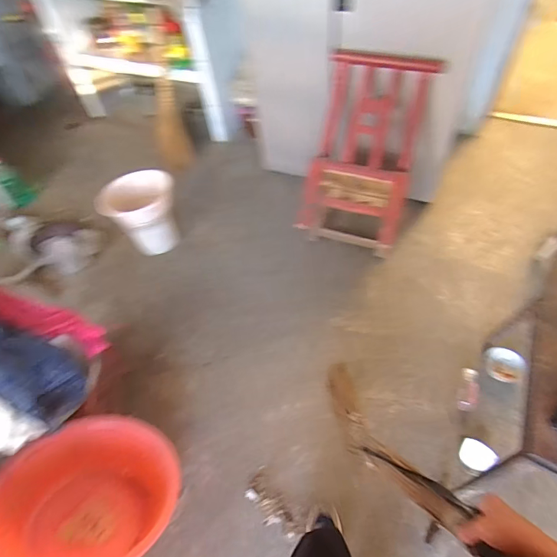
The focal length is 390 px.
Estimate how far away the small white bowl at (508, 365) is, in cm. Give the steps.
Endpoints: (484, 366), (527, 366)
Physical size ≈ 15.6 cm
Size in pixels = 527 - 484 = 43 px
Depth = focal length * physical size / size in pixels = 390 * 15.6 / 43 = 141.5 cm
